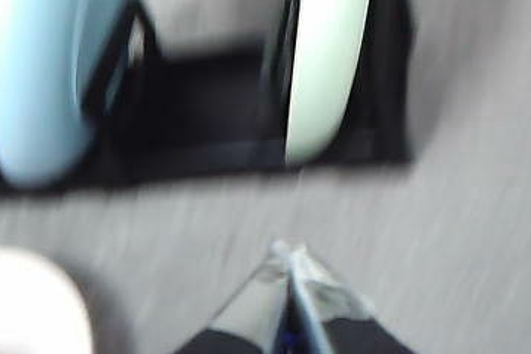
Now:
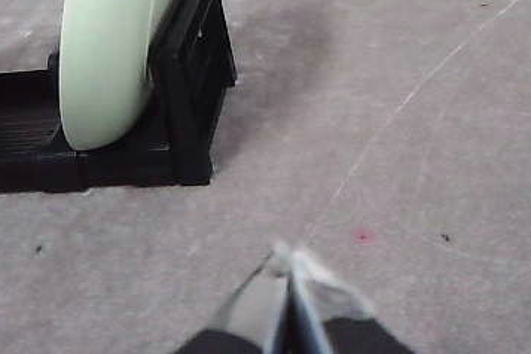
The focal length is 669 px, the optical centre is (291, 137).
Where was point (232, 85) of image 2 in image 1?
[415, 40]
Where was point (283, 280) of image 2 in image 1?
on the gripper
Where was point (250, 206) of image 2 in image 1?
[463, 192]
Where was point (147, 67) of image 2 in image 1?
[353, 73]
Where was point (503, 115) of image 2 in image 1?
out of view
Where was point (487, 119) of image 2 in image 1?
out of view
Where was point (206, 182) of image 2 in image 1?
[412, 164]
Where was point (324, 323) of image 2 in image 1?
on the gripper
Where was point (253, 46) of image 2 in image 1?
out of view
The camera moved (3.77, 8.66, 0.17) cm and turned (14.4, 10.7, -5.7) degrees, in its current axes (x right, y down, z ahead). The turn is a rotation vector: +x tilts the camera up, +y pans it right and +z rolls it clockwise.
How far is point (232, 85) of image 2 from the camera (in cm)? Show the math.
In image 1: (415, 40)
Lens distortion: small
Corrected for the turn = (415, 40) rotated by (-14.4, -10.7, 5.7) degrees = (289, 216)
Shift in y = 216 − 85 = 131 px
Pixels from centre = 216 − 137 = 79 px
Depth = (focal length × move down − pixels from centre × move ahead) / shift = (669 × 8.66 − 79 × 0.17) / 131 = (5793.54 − 13.43) / 131 = 5780.11 / 131 = 44.1 cm
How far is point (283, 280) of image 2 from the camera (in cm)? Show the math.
In image 1: it moves with the camera, so can't triangulate
Depth ≈ 11.4 cm
